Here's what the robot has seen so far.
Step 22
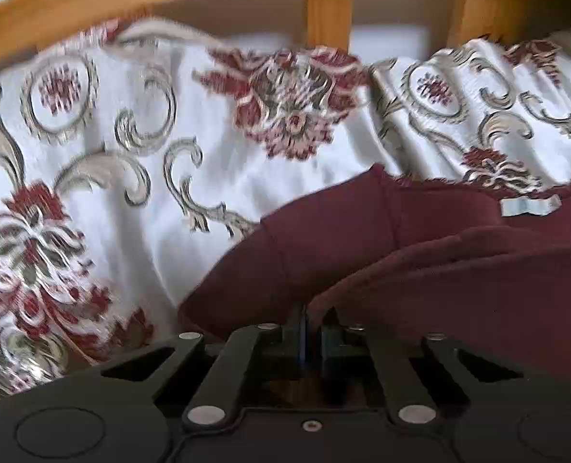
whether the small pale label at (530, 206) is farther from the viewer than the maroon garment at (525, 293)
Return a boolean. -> True
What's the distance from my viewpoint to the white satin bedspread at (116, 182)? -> ~23 centimeters.
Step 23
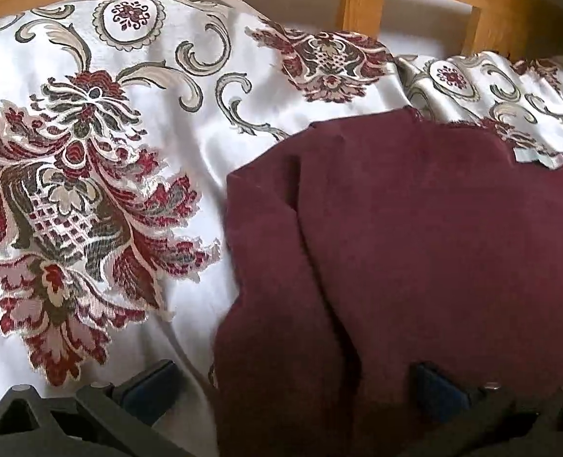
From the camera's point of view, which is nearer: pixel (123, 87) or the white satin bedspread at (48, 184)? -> The white satin bedspread at (48, 184).
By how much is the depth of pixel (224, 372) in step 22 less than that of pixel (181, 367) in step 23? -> 6 centimeters.
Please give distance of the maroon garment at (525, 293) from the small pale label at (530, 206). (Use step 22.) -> ~11 centimeters.
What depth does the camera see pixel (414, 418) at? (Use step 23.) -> ~12 centimeters.
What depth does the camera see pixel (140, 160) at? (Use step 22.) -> ~24 centimeters.
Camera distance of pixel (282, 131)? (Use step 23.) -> ~27 centimeters.
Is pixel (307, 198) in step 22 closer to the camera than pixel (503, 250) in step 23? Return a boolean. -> False
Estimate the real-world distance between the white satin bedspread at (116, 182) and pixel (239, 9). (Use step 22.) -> ~20 centimeters.
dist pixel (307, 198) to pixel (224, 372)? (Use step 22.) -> ~16 centimeters.
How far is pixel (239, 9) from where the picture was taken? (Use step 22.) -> ~29 centimeters.
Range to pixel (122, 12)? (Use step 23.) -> ~24 centimeters.
